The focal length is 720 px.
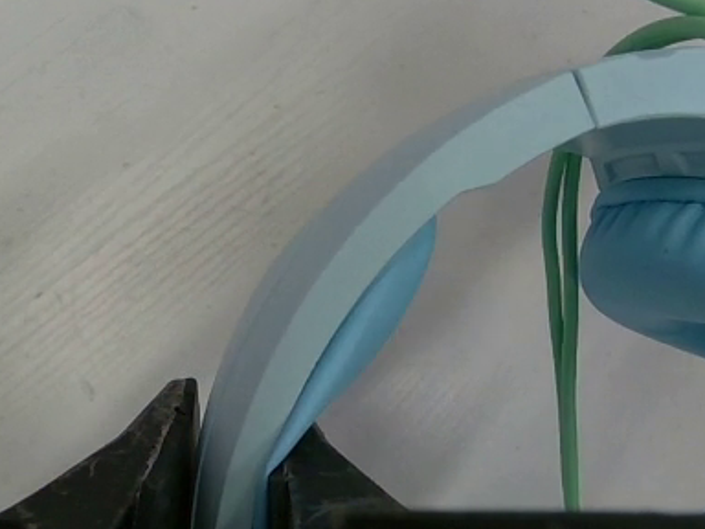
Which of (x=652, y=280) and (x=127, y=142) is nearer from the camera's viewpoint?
(x=652, y=280)

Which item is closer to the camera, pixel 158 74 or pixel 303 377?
pixel 303 377

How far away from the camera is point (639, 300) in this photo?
14.4 cm

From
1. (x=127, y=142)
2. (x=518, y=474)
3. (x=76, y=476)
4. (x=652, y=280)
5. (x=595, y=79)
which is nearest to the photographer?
(x=76, y=476)

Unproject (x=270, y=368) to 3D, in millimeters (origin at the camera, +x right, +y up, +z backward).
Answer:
(-11, -14, -99)

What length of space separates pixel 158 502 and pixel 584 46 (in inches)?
14.77

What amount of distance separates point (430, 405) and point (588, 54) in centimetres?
20.5

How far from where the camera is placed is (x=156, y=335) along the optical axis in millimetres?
283

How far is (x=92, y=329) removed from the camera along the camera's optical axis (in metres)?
0.273

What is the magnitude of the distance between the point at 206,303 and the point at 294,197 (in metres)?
0.062

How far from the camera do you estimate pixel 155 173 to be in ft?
0.964

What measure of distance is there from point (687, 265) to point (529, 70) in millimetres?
269

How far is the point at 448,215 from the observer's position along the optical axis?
34.9 centimetres

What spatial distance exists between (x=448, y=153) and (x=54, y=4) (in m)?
0.244

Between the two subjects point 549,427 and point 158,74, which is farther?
point 549,427

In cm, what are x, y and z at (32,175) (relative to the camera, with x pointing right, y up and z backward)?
(-12.6, 3.5, -27.3)

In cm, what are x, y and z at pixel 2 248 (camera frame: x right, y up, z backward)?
(-13.4, 0.6, -26.4)

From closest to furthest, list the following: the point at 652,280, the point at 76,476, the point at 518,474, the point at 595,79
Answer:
the point at 76,476 < the point at 595,79 < the point at 652,280 < the point at 518,474

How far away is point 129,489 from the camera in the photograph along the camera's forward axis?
8.4 centimetres

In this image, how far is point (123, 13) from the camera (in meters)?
0.300

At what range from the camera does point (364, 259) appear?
103 millimetres

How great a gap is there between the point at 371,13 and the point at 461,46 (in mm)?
49

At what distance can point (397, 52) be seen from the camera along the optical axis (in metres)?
0.353
